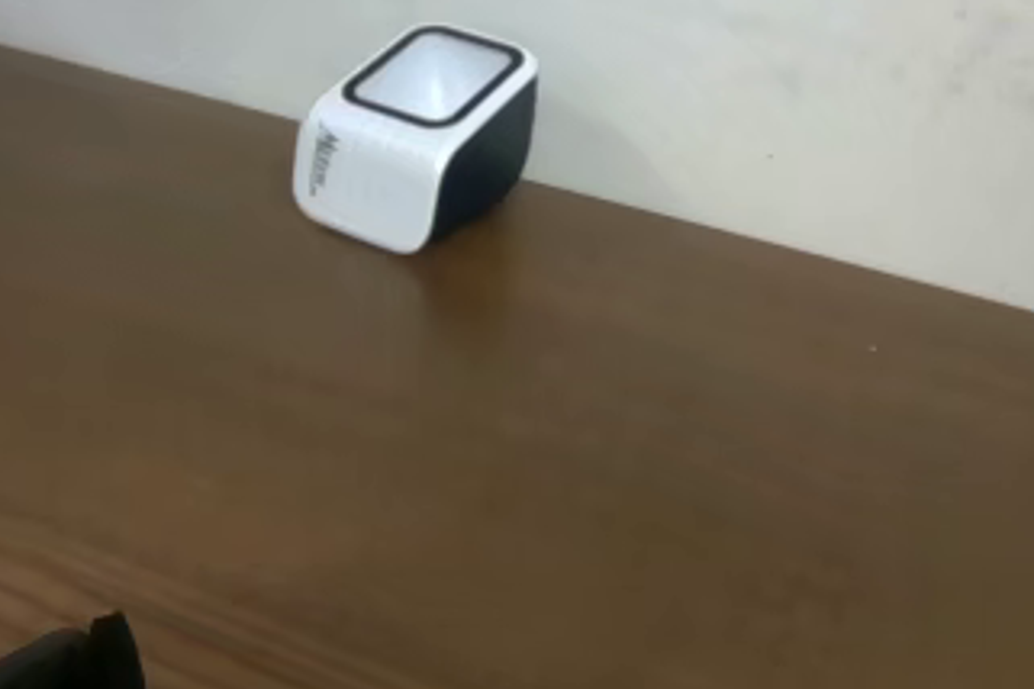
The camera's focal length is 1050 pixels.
From this photo, how wide is the white barcode scanner? Answer: 103 millimetres
How much length does the white barcode scanner have? Answer: 146 millimetres
